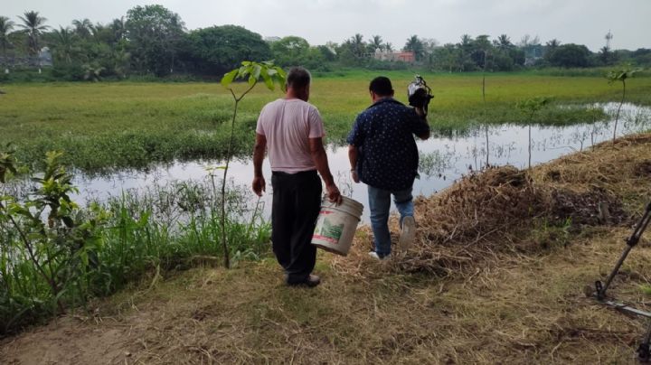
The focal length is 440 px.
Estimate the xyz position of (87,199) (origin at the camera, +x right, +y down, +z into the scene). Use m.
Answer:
(-3.48, 0.24, 6.36)

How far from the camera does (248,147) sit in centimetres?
966

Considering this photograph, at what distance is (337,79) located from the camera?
3422 centimetres

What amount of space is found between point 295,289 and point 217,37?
1688 inches

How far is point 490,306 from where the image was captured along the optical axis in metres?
2.73

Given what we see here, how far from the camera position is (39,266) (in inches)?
102

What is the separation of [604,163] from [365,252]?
4.13 metres

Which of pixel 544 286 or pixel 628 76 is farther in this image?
pixel 628 76

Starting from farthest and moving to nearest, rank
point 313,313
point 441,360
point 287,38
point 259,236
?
point 287,38 > point 259,236 > point 313,313 > point 441,360

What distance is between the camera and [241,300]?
9.42 ft

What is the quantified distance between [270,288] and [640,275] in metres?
2.57

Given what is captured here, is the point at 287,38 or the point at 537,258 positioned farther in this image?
the point at 287,38

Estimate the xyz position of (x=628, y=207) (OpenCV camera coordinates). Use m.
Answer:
(3.08, 0.25, 4.43)

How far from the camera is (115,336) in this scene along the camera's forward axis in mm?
2494

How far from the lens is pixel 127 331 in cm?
254

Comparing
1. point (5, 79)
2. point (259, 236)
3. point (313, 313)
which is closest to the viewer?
point (313, 313)

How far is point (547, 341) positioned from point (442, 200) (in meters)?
2.31

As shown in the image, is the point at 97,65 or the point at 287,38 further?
the point at 287,38

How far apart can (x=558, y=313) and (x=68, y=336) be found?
289 centimetres

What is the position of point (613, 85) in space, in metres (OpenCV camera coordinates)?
(15.07, -5.09, 22.78)

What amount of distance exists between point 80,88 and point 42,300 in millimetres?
28334

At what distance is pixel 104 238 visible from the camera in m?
3.35

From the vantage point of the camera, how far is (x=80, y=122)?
12242 mm
